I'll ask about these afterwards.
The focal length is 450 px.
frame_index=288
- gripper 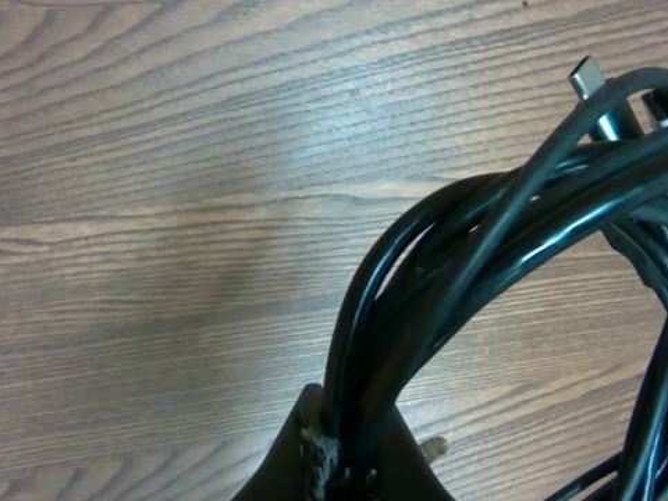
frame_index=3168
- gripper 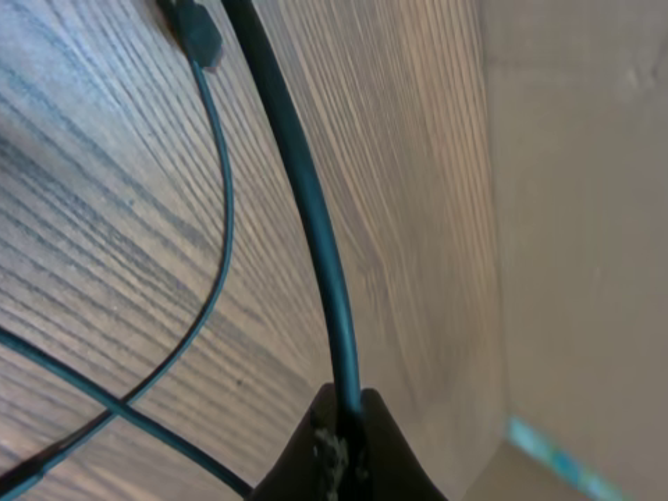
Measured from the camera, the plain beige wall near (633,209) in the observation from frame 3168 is 13.6 inches away.
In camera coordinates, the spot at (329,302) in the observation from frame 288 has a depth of 12.1 inches.
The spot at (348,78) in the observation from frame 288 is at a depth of 11.5 inches.
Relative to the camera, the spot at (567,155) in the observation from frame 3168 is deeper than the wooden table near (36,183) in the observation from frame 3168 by 6.8 inches.
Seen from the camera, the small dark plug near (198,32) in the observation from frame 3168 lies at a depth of 7.7 inches.
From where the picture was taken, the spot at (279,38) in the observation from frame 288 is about 11.2 inches away.
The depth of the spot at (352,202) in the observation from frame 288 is 11.9 inches.
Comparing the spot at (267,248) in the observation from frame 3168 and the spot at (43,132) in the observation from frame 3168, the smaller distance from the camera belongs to the spot at (43,132) in the observation from frame 3168.
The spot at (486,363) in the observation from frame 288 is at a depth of 12.9 inches.
